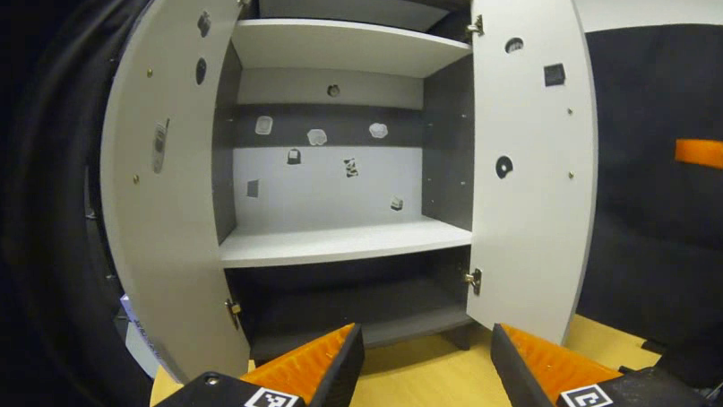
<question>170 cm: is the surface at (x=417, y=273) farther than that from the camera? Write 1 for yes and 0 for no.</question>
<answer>0</answer>
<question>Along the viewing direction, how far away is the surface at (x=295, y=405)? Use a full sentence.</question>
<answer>The surface at (x=295, y=405) has a depth from the camera of 6.7 cm.</answer>
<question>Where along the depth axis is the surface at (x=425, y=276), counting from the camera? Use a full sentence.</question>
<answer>The camera is separated from the surface at (x=425, y=276) by 74.4 cm.</answer>
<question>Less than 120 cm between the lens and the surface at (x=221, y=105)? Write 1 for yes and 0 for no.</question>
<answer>1</answer>
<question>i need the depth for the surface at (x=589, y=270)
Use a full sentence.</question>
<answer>Along the camera's viewing axis, the surface at (x=589, y=270) is 75.1 cm out.</answer>
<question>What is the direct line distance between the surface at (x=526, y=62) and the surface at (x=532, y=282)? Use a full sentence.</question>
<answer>The estimated distance from the surface at (x=532, y=282) to the surface at (x=526, y=62) is 39.6 cm.</answer>
